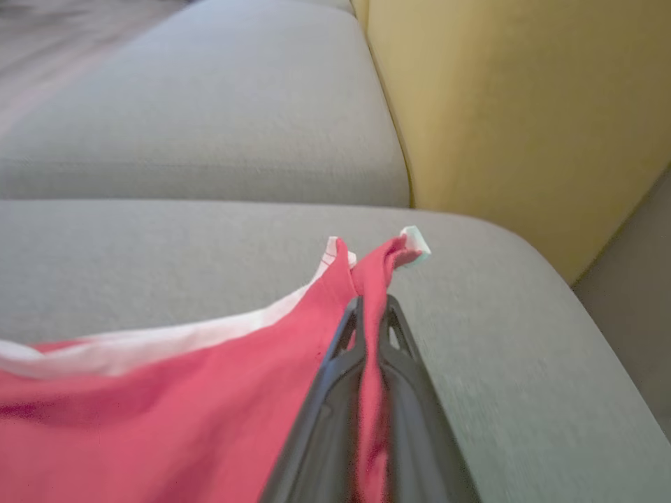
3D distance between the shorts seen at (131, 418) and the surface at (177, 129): 16.1 inches
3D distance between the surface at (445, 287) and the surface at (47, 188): 18.7 inches
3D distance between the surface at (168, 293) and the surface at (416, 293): 7.0 inches
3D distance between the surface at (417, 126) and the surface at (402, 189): 4.0 inches
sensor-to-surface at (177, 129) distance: 18.8 inches
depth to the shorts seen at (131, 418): 6.4 inches
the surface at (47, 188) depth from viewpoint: 17.4 inches
